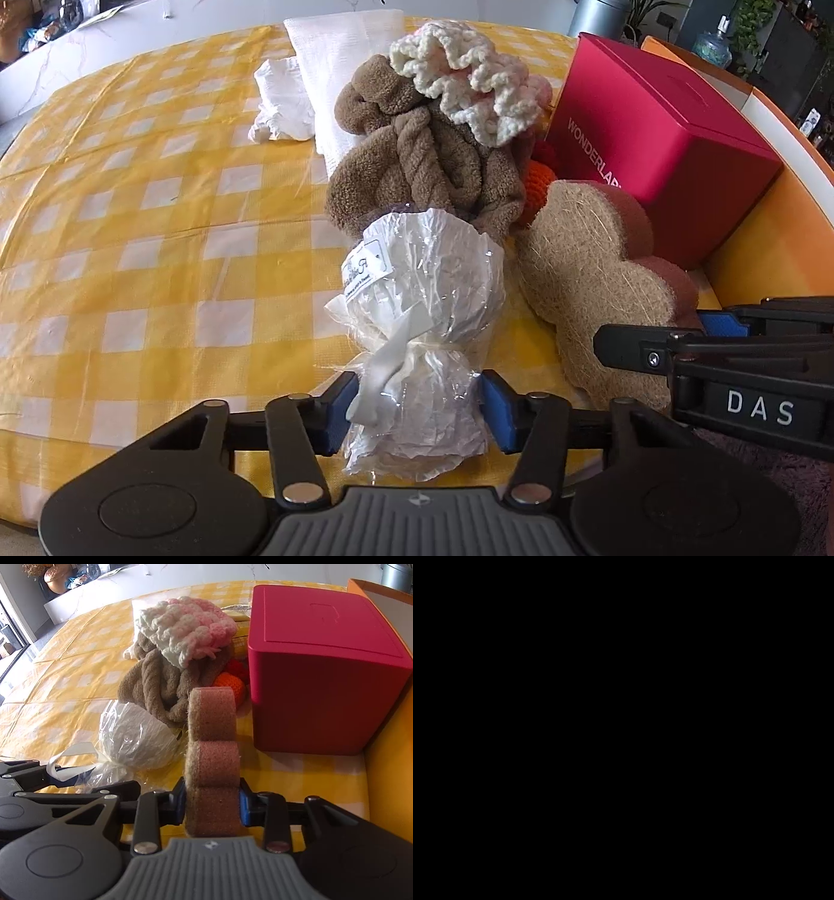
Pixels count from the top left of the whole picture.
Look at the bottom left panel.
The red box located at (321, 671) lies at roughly 12.3 cm from the camera.
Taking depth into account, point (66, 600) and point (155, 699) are 234.5 cm apart.
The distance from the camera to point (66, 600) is 164.8 cm.
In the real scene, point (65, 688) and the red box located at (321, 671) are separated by 39.6 cm, point to point.
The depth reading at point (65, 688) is 34.5 cm.
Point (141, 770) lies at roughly 20.2 cm from the camera.
